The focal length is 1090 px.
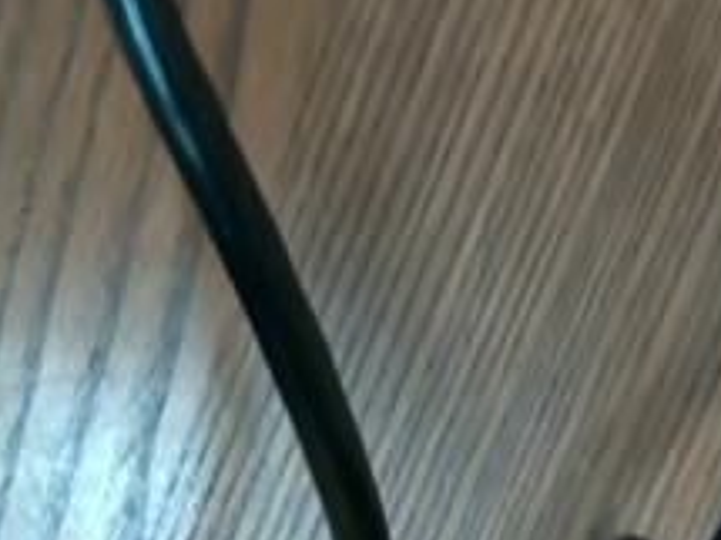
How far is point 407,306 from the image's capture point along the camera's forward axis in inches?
6.93

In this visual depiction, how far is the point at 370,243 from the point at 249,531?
50 millimetres

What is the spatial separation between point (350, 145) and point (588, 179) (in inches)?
1.63

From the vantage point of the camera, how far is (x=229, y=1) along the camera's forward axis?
156mm

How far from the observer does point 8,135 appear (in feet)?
0.496

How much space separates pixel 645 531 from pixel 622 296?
44mm

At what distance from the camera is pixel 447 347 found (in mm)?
180

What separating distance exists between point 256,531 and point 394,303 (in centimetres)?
4.3

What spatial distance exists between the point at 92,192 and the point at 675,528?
12.1 cm

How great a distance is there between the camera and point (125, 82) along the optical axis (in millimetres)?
154

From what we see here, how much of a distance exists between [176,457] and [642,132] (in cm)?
9.2

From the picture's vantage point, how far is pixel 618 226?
0.185 m

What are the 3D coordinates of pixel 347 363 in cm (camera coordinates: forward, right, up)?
(17.5, -0.2, -1.5)

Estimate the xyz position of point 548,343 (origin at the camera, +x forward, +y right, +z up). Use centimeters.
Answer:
(18.6, 3.1, -1.2)

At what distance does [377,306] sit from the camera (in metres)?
0.174

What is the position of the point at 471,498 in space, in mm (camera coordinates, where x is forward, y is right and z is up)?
(188, 18, -38)

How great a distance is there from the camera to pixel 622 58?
0.177 meters

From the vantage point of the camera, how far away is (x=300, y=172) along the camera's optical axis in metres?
0.165
